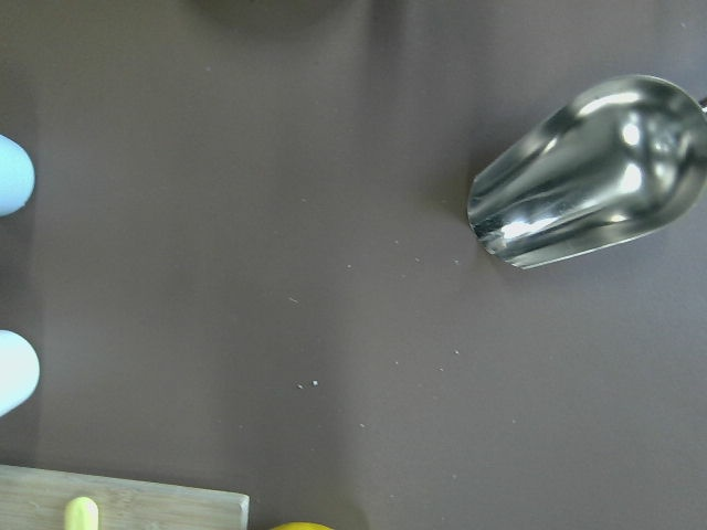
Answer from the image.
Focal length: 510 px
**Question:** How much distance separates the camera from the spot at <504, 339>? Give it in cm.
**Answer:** About 36.1 cm.

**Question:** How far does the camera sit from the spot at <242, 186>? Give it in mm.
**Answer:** It's 367 mm away.

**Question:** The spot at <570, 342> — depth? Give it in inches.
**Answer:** 14.1 in, roughly.

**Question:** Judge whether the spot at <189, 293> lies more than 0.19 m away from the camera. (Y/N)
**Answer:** Y

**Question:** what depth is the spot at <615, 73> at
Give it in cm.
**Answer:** Roughly 35.7 cm from the viewpoint.

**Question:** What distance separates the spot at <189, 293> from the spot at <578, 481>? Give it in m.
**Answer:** ~0.307 m

